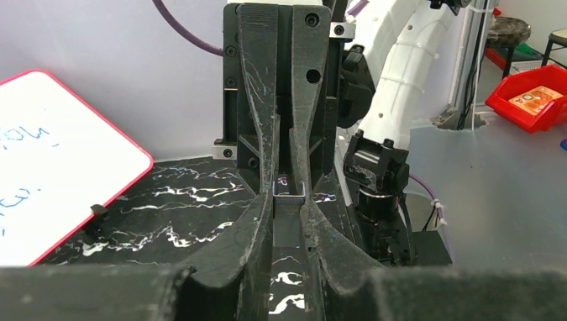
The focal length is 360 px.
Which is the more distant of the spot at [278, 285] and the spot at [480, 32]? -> the spot at [480, 32]
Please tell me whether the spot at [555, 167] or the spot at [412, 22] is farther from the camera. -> the spot at [555, 167]
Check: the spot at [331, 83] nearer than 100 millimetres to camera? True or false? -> false
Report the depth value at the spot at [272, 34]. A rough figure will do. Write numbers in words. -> one hundred ninety-five millimetres
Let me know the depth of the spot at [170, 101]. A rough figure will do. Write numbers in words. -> seven hundred sixty-seven millimetres
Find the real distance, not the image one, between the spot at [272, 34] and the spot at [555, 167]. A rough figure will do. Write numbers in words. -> six hundred eighty-two millimetres
